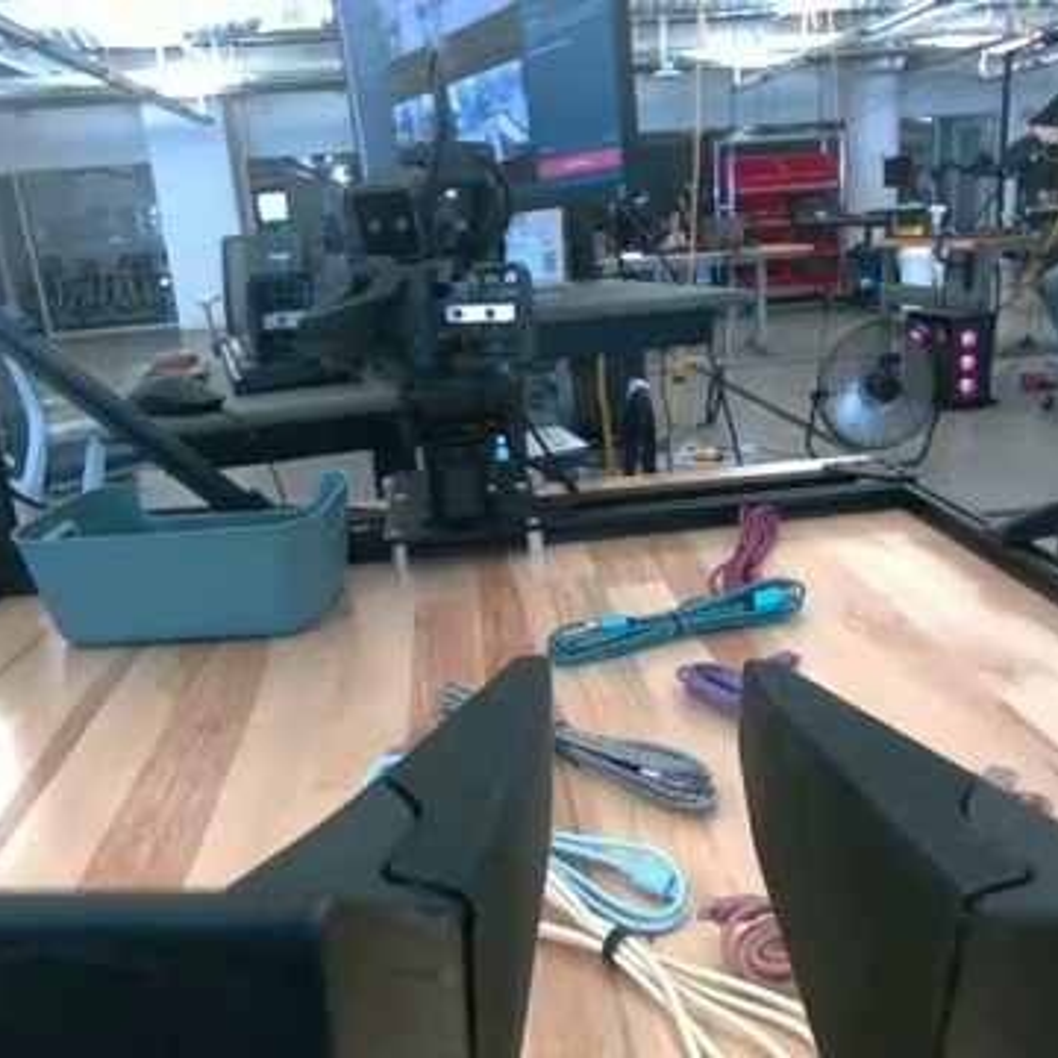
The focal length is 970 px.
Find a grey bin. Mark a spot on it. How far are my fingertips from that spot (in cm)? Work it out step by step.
Where the fingertips would meet: at (656, 700), depth ≈ 10.9 cm
Grey bin: at (233, 574), depth ≈ 60.5 cm
Ahead = object depth - fingertip depth = 60.5 - 10.9 = 49.6 cm
Right of the fingertips ≈ -21.6 cm
Down from the fingertips ≈ 0.6 cm
Total distance = sqrt(ahead^2 + right^2 + down^2) = sqrt(49.6^2 + (-21.6)^2 + 0.6^2) = 54.1 cm
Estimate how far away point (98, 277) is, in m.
4.289
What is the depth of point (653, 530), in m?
0.788
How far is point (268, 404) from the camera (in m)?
1.097
